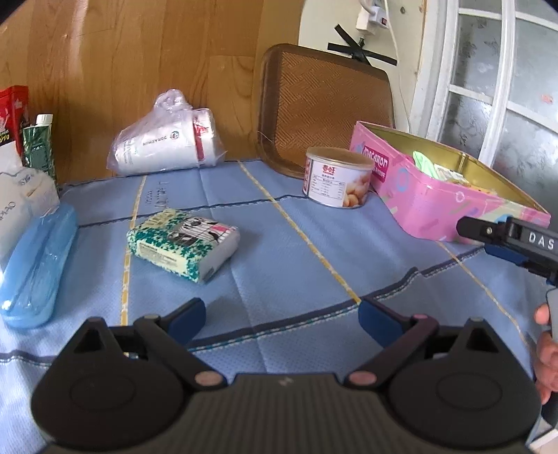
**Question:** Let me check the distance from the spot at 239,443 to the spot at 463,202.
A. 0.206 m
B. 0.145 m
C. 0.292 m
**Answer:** C

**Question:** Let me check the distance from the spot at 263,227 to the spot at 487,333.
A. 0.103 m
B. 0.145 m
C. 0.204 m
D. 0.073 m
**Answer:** C

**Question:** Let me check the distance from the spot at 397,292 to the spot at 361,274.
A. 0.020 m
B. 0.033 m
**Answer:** B

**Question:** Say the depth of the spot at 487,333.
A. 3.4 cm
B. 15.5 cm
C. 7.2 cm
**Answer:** C

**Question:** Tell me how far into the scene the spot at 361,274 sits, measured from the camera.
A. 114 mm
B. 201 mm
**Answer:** B

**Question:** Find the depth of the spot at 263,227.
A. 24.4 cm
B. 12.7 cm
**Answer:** A

